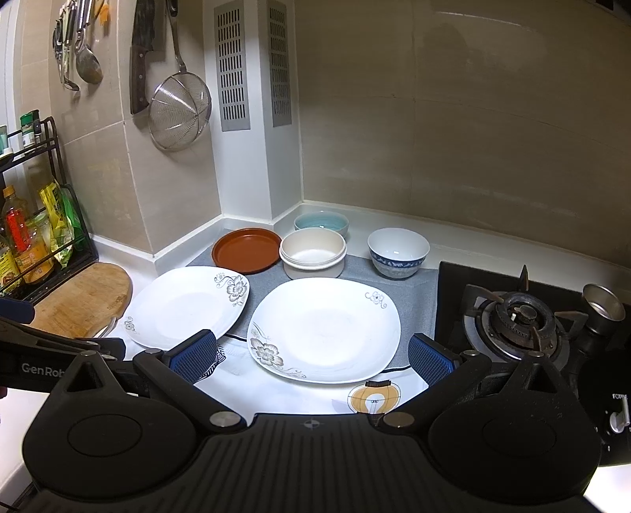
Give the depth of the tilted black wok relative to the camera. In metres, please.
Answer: I don't see a tilted black wok.
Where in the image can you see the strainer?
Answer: 178,113
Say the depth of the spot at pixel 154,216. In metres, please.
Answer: 0.480 m
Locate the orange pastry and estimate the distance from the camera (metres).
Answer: I can't spot any orange pastry.
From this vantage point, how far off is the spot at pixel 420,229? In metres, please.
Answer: 0.606 m
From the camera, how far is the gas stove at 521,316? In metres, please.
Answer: 0.331 m
